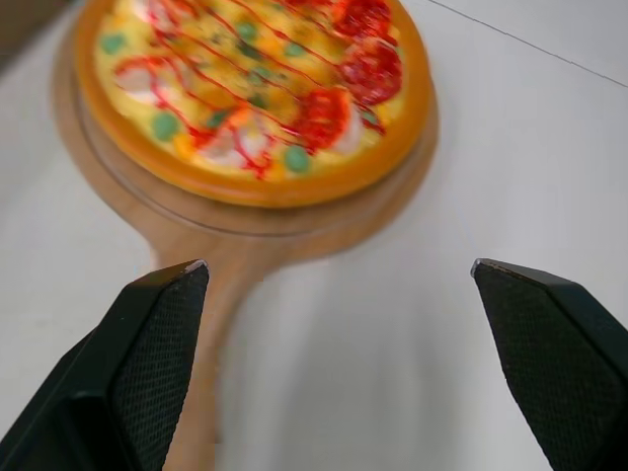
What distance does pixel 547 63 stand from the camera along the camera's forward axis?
0.256 meters

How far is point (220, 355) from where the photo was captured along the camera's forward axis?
155mm

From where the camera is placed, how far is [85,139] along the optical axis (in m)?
0.177

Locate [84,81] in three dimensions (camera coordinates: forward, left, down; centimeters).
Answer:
(16.5, 9.6, -6.5)

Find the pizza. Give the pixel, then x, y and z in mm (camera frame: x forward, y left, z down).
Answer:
(256, 85), at (177, 26, -67)

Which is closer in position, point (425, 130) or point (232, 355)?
point (232, 355)

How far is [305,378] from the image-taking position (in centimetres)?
15.9

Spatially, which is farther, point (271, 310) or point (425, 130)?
point (425, 130)

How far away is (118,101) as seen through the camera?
0.541ft

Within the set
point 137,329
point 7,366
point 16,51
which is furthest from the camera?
point 16,51

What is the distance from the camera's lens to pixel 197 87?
6.73 inches

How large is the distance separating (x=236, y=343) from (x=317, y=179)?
0.075m

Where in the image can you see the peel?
[206,324]

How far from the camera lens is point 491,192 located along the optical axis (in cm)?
20.9

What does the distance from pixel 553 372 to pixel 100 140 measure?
187 mm

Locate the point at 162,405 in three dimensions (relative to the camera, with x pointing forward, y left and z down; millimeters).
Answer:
(72, 28, 31)

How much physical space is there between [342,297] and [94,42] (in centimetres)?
15.6

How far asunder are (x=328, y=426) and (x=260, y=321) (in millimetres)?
49

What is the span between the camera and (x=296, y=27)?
0.192 metres
